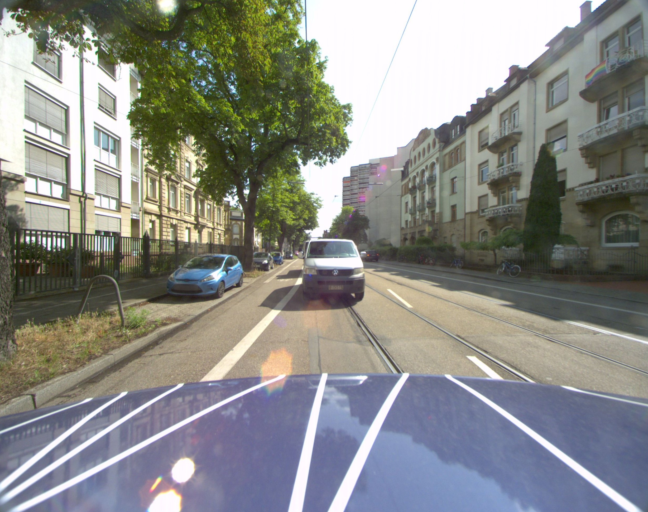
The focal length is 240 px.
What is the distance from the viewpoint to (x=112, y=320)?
490 cm

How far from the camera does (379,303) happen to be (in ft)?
24.4

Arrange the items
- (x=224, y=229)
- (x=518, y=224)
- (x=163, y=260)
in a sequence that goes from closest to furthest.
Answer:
(x=163, y=260) < (x=518, y=224) < (x=224, y=229)

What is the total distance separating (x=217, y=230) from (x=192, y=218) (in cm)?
742

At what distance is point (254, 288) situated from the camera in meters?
11.3

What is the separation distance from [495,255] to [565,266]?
4.75 m

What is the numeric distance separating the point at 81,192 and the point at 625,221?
32364 millimetres

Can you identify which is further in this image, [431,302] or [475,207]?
[475,207]

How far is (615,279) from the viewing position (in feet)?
37.4

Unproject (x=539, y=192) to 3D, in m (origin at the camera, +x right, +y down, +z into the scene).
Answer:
(11.94, -3.52, 13.18)

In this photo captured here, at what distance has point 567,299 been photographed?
843 centimetres

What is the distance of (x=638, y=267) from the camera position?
1291 cm

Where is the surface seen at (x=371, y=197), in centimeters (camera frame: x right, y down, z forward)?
(1499, -1838, 7558)

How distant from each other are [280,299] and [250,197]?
8389 millimetres

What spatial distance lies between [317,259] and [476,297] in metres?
5.74

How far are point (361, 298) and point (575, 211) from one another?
19.1m

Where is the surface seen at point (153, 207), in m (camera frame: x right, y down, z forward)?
(-15.13, -4.34, 21.38)

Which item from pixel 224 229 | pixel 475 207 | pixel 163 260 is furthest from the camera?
pixel 224 229

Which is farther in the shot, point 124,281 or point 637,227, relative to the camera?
point 637,227

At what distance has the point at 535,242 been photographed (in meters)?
13.3

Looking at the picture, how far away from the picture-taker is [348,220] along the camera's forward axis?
6363cm

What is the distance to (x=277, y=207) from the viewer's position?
23534mm

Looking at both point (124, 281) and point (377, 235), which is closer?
point (124, 281)
